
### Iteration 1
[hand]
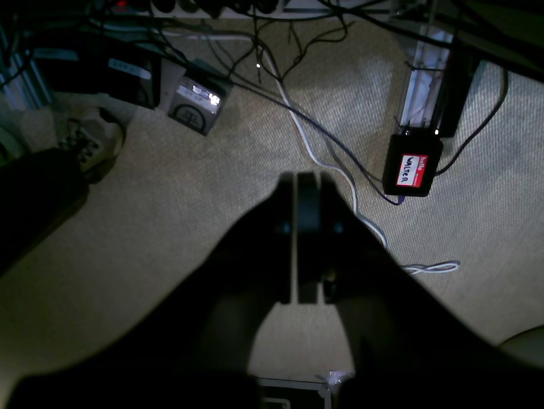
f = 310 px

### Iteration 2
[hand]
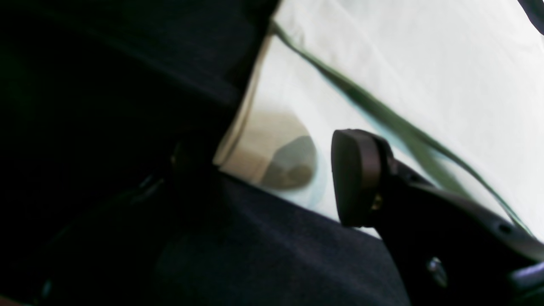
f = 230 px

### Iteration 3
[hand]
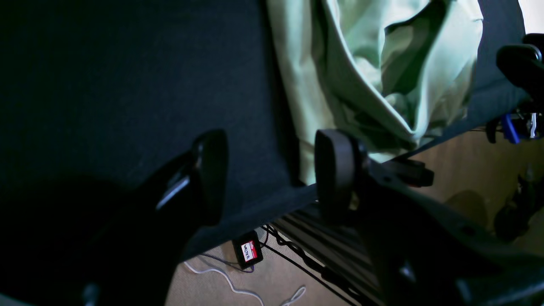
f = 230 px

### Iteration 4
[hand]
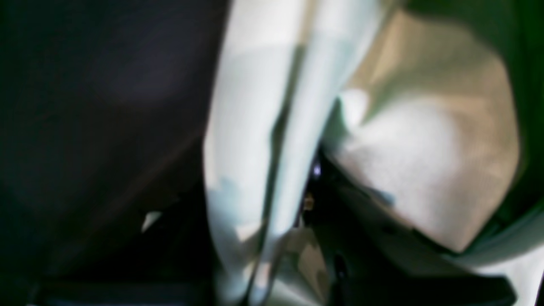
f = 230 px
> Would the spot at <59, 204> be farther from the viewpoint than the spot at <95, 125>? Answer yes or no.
Yes.
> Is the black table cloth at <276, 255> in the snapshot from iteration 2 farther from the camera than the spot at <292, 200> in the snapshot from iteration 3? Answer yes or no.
No.
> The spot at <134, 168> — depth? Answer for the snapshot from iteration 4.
13.9 centimeters.
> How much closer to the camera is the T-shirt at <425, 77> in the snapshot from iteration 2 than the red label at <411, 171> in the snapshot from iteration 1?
45.6 centimeters.
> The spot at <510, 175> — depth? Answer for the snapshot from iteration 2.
22.5 centimeters.
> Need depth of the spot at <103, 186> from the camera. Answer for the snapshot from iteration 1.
90.9 centimeters.
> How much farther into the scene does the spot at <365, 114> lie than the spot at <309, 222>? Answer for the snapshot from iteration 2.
2.2 centimeters.
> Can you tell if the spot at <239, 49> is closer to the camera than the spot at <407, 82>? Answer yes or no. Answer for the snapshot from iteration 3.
Yes.
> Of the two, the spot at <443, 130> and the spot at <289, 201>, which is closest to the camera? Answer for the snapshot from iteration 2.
The spot at <289, 201>.
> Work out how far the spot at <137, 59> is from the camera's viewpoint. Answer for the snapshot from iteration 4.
11.6 centimeters.
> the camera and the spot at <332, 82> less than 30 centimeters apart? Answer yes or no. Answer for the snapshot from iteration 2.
Yes.
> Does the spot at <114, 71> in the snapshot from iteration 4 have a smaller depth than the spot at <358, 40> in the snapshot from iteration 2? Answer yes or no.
Yes.
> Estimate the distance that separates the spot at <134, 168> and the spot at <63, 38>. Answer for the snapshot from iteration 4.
7.5 centimeters.
